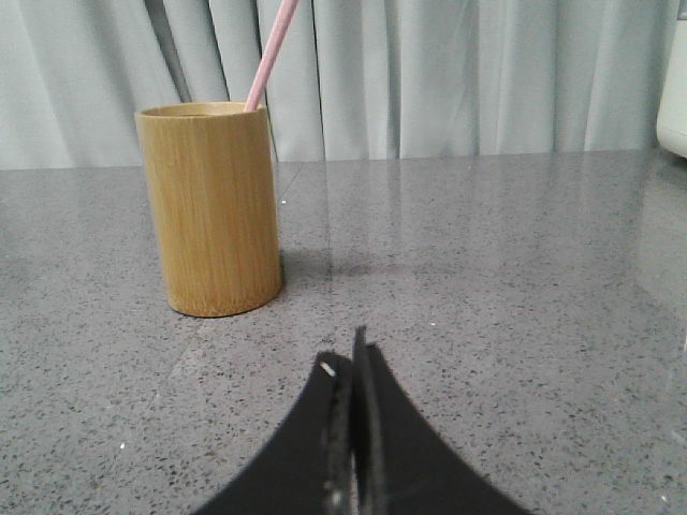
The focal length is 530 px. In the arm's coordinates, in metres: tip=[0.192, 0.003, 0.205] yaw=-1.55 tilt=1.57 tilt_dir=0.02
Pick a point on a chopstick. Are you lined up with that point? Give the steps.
Chopstick: pixel (271, 55)
Going straight down, the gripper lands: below the image
Error right in the image ≈ -0.038 m
Error up in the image ≈ 0.231 m
Image right, in the arm's axes = (cos(yaw), sin(yaw)) = (cos(-1.55), sin(-1.55)) = (0.021, -1.000)
Image up, in the arm's axes = (-sin(yaw), cos(yaw)) = (1.000, 0.021)
Move = error right × image right + error up × image up = -0.038 × (0.021, -1.000) + 0.231 × (1.000, 0.021) = (0.230, 0.043) m
Target = tip + move = (0.192, 0.003) + (0.230, 0.043) = (0.422, 0.046) m
Length of the move = √(0.230² + 0.043²) = 0.234 m
Lined up (within 0.02 m)? 0.234 ≥ 0.02, so no
